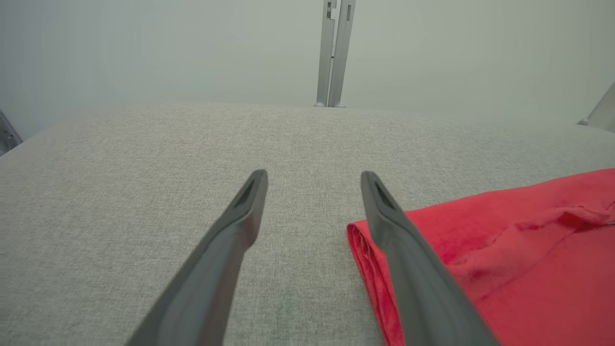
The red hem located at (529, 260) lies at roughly 171mm from the camera.
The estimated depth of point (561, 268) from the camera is 173mm.
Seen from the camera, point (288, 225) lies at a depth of 192mm.
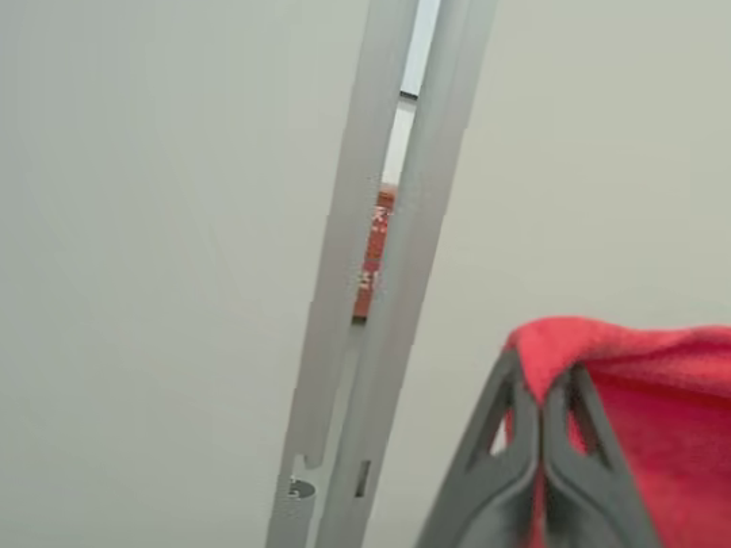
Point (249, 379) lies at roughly 506mm from the camera.
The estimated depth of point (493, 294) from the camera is 536mm.
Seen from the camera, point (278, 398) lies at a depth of 514mm.
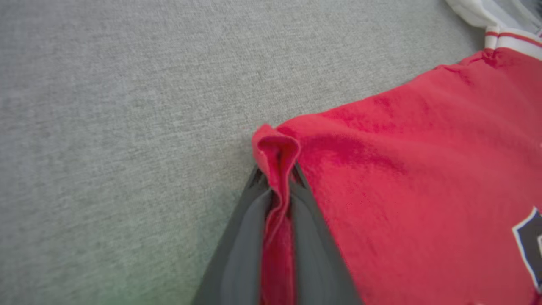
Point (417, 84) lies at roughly 130mm from the camera.
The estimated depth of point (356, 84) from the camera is 126mm.
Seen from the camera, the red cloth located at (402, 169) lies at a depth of 104mm.
